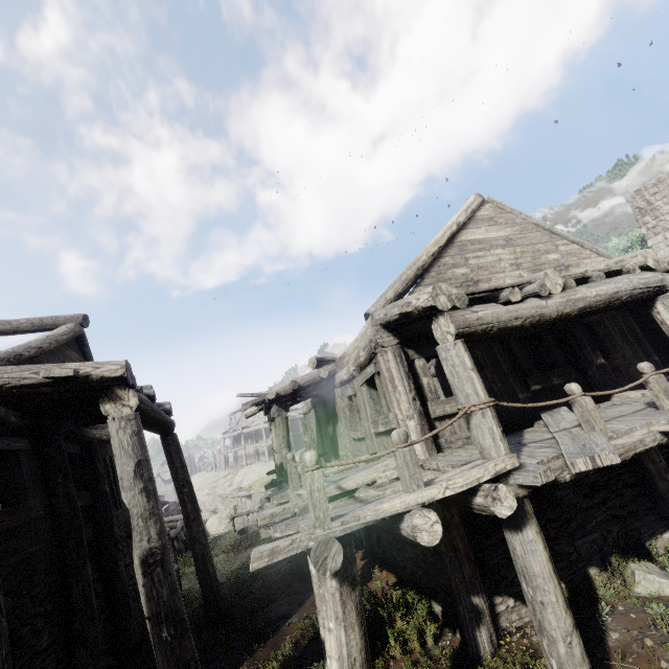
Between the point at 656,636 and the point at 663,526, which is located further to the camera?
the point at 663,526

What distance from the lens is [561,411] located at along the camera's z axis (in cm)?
638

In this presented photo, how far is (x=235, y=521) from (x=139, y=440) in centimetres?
2933

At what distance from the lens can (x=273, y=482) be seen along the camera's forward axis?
912 centimetres

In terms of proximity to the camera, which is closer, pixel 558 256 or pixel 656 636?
pixel 656 636

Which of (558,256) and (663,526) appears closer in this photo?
(663,526)

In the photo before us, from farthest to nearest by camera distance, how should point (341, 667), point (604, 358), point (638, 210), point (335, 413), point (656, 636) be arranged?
point (638, 210), point (335, 413), point (604, 358), point (656, 636), point (341, 667)

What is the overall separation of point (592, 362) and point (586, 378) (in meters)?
0.41

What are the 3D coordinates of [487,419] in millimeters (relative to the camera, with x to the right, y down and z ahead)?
(2017, 1122, 4406)

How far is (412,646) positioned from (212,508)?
143 ft

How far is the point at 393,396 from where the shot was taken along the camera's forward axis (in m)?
6.54

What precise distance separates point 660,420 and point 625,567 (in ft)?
11.1

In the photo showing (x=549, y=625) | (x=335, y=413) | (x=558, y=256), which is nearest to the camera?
(x=549, y=625)

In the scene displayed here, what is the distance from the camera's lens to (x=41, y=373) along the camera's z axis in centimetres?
495

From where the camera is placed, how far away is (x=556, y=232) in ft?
31.5

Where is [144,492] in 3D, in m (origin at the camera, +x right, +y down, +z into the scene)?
(-2.80, 2.34, 4.93)

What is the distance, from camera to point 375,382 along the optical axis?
7.60 metres

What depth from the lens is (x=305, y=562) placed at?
924 cm

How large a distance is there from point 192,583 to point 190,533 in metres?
11.1

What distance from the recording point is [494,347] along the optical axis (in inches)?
301

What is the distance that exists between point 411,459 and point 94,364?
514cm

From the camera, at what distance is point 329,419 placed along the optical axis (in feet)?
42.8

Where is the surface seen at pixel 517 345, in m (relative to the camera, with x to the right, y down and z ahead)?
(4.21, 0.25, 7.67)
